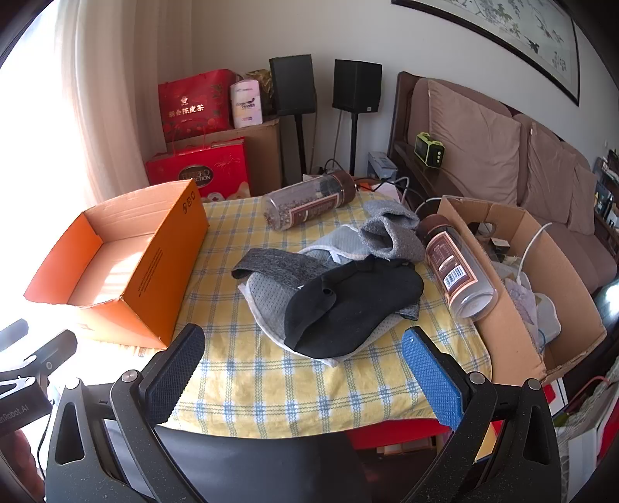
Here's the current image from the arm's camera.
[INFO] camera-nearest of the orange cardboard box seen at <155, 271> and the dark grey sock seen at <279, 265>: The orange cardboard box
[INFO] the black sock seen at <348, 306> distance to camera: 9.2 inches
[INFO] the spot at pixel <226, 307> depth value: 10.8 inches
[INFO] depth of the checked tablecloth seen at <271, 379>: 8.1 inches
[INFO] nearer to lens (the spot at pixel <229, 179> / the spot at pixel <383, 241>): The spot at pixel <383, 241>
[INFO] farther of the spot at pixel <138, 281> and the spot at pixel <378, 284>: The spot at pixel <378, 284>
